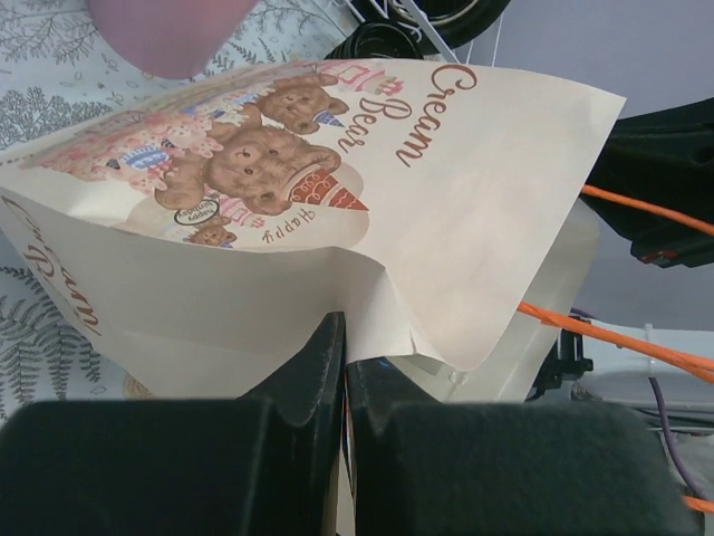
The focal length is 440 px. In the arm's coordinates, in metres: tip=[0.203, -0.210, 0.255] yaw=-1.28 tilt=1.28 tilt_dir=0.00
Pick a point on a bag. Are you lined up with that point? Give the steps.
Bag: at (194, 226)
Where the gripper would land if it went straight down: (344, 325)
Gap right in the image ≈ -0.035 m
Gap up in the image ≈ 0.042 m
Image right, in the arm's axes = (cos(yaw), sin(yaw)) = (cos(-1.28), sin(-1.28)) = (0.287, -0.958)
Image up, in the arm's axes = (-sin(yaw), cos(yaw)) = (0.958, 0.287)
Move = gap right × image right + gap up × image up = -0.035 × (0.287, -0.958) + 0.042 × (0.958, 0.287) = (0.030, 0.046) m
New position = tip + move = (0.203, -0.210) + (0.030, 0.046) = (0.233, -0.164) m
Length of the move = √(0.030² + 0.046²) = 0.055 m
Lined up (within 0.02 m)? 0.055 ≥ 0.02, so no
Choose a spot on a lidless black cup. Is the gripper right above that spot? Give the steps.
Lidless black cup: at (383, 38)
Where the gripper would land if it went straight down: (344, 325)
Gap right in the image ≈ 0.176 m
Gap up in the image ≈ 0.341 m
Image right, in the arm's axes = (cos(yaw), sin(yaw)) = (cos(-1.28), sin(-1.28)) = (0.287, -0.958)
Image up, in the arm's axes = (-sin(yaw), cos(yaw)) = (0.958, 0.287)
Move = gap right × image right + gap up × image up = 0.176 × (0.287, -0.958) + 0.341 × (0.958, 0.287) = (0.377, -0.071) m
New position = tip + move = (0.203, -0.210) + (0.377, -0.071) = (0.580, -0.281) m
Length of the move = √(0.377² + (-0.071)²) = 0.384 m
Lined up (within 0.02 m)? 0.384 ≥ 0.02, so no
